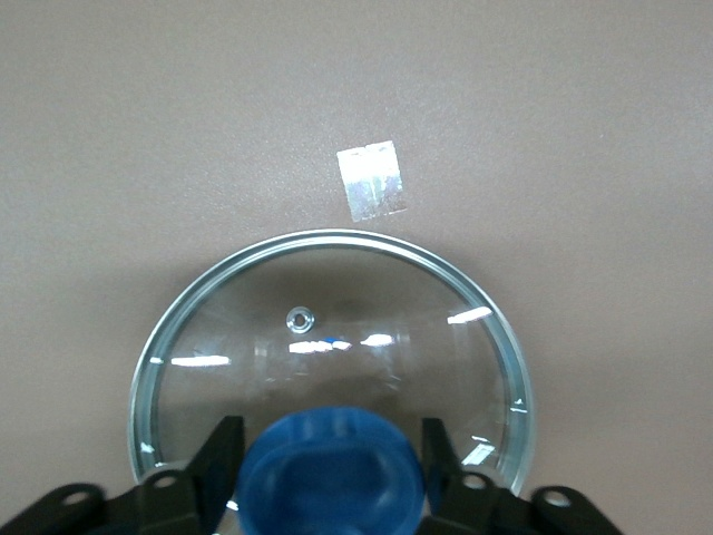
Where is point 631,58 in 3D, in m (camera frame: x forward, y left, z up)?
(0.184, -0.117, 0.092)

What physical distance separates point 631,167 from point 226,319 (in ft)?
0.61

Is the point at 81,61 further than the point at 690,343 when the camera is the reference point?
No

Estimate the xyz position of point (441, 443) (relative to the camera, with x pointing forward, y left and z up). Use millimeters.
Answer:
(135, -26, -54)

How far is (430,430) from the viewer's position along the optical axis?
14.4 cm

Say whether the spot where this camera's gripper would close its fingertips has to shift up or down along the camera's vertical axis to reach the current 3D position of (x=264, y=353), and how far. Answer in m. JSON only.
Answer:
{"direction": "up", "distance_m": 0.028}

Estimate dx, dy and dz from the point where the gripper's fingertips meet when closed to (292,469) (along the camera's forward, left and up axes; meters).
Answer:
(-0.025, 0.012, -0.002)

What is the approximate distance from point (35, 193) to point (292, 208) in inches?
4.10

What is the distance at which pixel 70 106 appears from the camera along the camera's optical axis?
172mm

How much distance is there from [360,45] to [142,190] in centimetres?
10.8

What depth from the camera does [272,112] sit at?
0.18 meters

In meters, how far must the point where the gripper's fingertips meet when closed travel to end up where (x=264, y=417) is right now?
0.04

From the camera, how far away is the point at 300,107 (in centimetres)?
17.7

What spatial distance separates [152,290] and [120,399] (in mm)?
49

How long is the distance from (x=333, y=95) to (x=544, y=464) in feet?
0.62

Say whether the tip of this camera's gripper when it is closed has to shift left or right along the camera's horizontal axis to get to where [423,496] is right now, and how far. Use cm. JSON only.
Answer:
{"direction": "right", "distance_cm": 3.2}

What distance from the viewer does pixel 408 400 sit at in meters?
0.19

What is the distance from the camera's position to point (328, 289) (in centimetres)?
18.2

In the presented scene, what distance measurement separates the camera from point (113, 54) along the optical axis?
17.1 centimetres

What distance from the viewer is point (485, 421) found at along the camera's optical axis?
19.1 cm

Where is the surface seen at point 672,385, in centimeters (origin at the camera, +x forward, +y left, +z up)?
(19.9, -14.5, -5.2)

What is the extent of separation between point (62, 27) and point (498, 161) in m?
0.18

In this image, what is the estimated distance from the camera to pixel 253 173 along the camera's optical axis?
0.18 meters

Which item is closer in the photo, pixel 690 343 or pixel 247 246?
pixel 247 246
